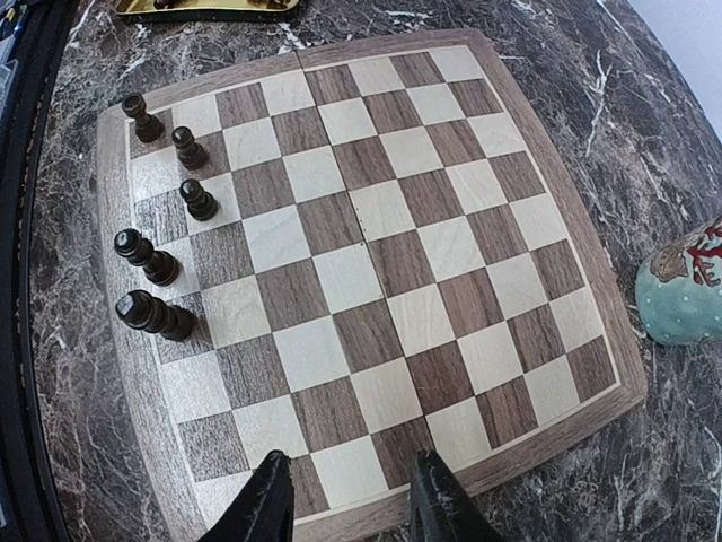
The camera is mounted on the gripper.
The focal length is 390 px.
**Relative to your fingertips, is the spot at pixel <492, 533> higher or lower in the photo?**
Lower.

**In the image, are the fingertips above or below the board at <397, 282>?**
Below.

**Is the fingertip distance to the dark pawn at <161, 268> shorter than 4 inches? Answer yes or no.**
No.

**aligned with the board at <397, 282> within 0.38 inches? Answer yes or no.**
No.

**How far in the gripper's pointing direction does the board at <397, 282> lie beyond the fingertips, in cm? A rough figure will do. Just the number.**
11

